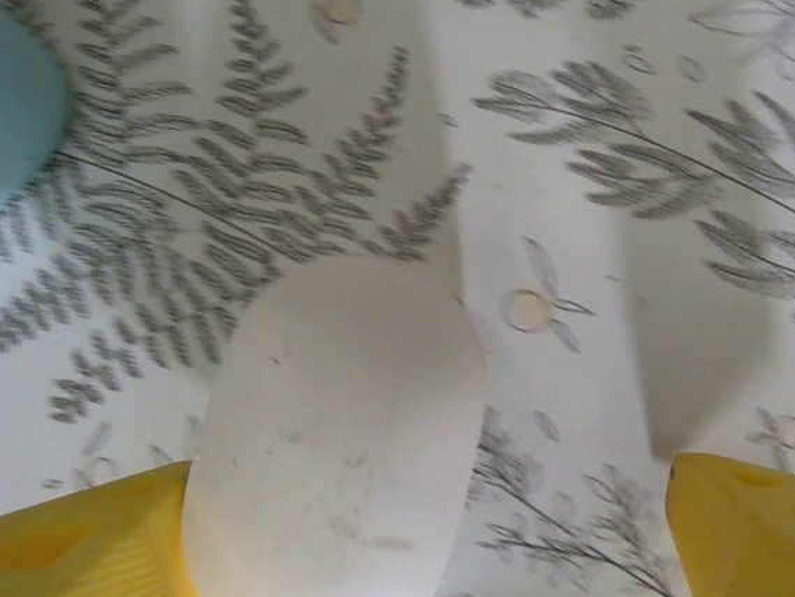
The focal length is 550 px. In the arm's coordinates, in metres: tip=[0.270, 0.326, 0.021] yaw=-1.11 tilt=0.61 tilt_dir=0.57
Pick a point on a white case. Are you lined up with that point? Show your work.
White case: pixel (338, 434)
Spot straight below the gripper: (446, 485)
Offset right in the image ≈ -0.016 m
Offset up in the image ≈ 0.010 m
Image right, in the arm's axes = (cos(yaw), sin(yaw)) = (cos(-1.11), sin(-1.11)) = (0.445, -0.896)
Image up, in the arm's axes = (-sin(yaw), cos(yaw)) = (0.896, 0.445)
Move = offset right × image right + offset up × image up = -0.016 × (0.445, -0.896) + 0.010 × (0.896, 0.445) = (0.002, 0.019) m
Target = tip + move = (0.270, 0.326) + (0.002, 0.019) = (0.272, 0.345) m
Distance to move = √(0.002² + 0.019²) = 0.019 m
Lined up (within 0.02 m)? 0.019 < 0.02, so yes
